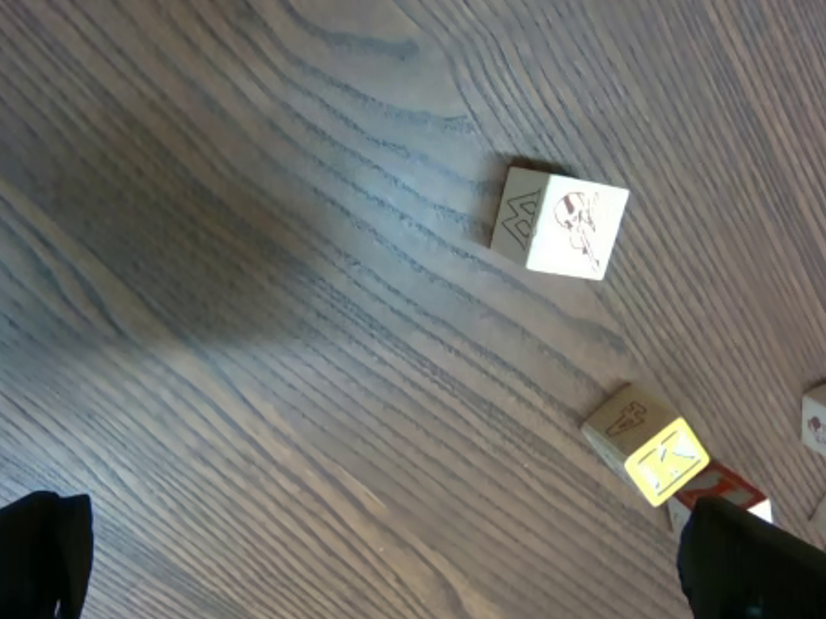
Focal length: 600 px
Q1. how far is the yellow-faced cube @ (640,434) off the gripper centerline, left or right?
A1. right by 4.2 inches

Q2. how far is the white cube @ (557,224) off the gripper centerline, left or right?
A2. right by 2.4 inches

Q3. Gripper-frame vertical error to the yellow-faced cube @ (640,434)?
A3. down by 2.7 inches

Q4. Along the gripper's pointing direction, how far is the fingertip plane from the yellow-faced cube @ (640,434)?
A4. around 4.5 inches

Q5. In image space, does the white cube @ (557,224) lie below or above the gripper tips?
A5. above

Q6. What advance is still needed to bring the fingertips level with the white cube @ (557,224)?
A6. around 4.3 inches

